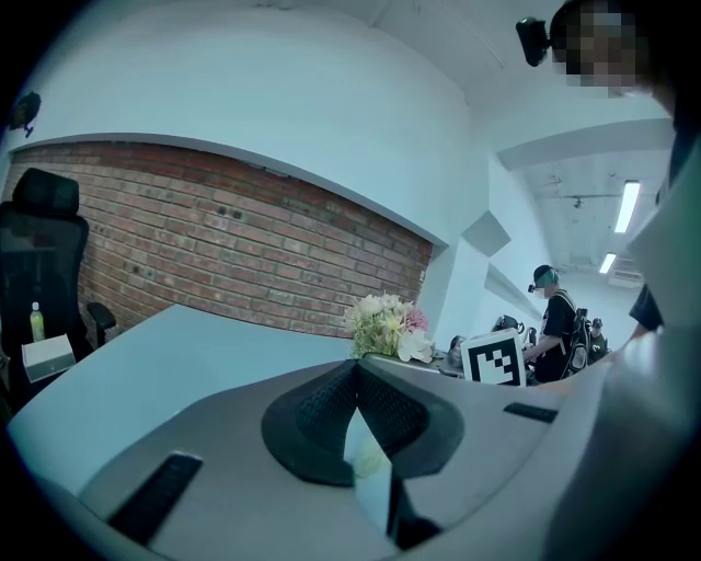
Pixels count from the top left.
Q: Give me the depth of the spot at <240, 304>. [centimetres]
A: 63.8
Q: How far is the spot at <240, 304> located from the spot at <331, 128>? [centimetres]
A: 85.3
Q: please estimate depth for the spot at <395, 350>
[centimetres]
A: 19.3
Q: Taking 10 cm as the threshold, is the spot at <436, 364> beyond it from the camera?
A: Yes
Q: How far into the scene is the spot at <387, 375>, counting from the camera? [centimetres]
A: 8.3
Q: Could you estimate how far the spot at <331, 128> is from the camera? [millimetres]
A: 560
